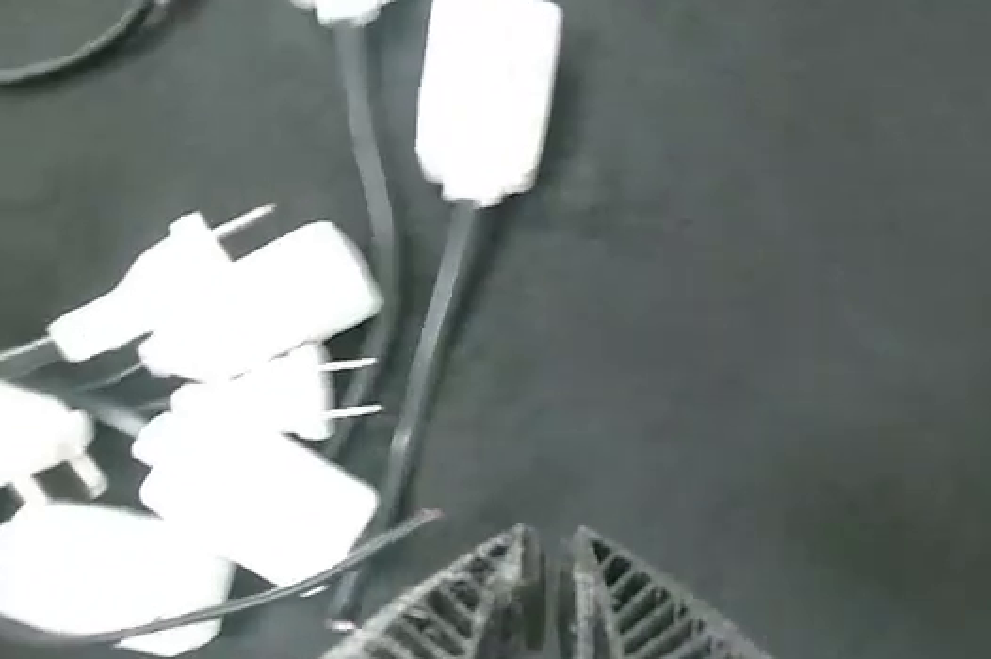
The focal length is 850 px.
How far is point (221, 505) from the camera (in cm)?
21.0
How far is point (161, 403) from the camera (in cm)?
23.0
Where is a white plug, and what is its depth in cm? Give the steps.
Position in the image: (492, 44)
Endpoints: (421, 89), (548, 107)
Span in pixels = √((548 - 421)² + (107 - 89)²) = 128 px
Physical span ≈ 3.4 cm
Depth = focal length × physical span / span in pixels = 850 × 3.4 / 128 = 22.6 cm
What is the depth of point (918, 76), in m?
0.260
